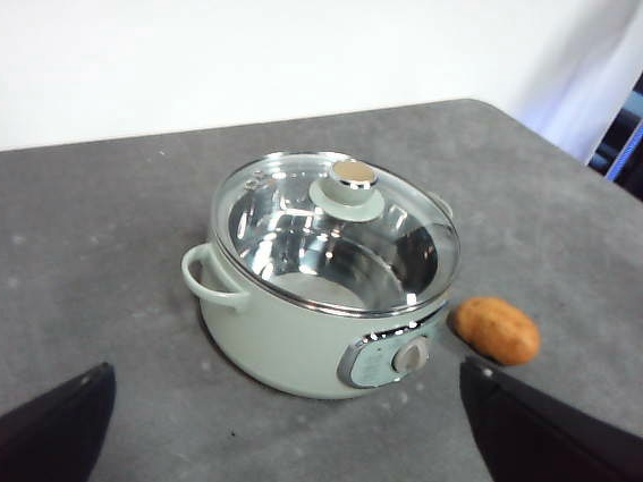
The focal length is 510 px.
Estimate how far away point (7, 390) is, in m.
0.46
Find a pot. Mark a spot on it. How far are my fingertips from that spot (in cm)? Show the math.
Where the fingertips would meet: pixel (288, 376), depth ~ 13.3 cm
Pot: pixel (303, 330), depth ~ 41.6 cm
Forward = object depth - fingertip depth = 41.6 - 13.3 = 28.3 cm
Right of the fingertips ~ 1.2 cm
Down from the fingertips ~ 2.0 cm
Distance = sqrt(forward**2 + right**2 + down**2) = sqrt(28.3**2 + 1.2**2 + 2.0**2) = 28.4 cm
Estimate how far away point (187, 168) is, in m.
0.75
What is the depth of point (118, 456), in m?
0.43
